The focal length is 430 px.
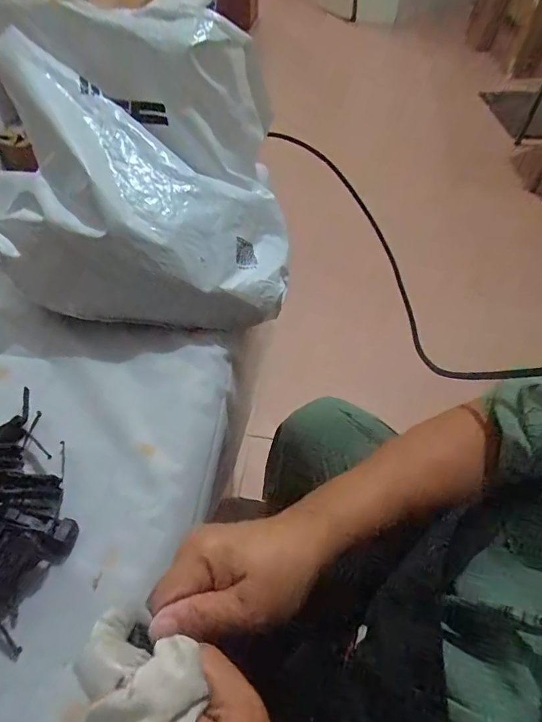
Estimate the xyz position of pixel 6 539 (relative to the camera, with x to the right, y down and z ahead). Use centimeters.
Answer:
(-18.8, 12.6, 28.9)

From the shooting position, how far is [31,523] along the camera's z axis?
286 mm

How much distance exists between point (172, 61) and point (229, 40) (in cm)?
6.5

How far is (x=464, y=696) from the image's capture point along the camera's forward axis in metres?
0.201

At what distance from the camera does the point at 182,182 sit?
16.01 inches

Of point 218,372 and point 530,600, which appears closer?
point 530,600

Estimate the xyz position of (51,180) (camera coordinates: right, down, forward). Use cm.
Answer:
(-19.7, -16.1, 37.8)

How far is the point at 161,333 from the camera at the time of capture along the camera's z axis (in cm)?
42.1

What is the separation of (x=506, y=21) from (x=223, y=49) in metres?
0.262

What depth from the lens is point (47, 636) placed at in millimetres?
262

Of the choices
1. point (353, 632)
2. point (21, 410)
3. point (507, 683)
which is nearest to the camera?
point (507, 683)

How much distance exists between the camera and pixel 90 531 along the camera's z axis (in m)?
0.304

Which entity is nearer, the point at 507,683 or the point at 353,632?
the point at 507,683

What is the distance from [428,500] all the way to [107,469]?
0.775 feet

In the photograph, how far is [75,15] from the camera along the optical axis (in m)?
0.410

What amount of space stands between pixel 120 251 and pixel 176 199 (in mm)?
72

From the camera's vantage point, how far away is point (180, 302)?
40.6 cm

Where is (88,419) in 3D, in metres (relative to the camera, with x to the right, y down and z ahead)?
(-0.156, 0.050, 0.354)

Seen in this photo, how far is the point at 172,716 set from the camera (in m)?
0.170

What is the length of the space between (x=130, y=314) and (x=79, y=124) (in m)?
0.172

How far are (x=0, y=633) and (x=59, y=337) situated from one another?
255mm

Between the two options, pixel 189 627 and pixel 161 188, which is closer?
pixel 189 627

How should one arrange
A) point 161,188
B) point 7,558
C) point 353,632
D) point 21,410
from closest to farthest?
point 353,632, point 7,558, point 21,410, point 161,188
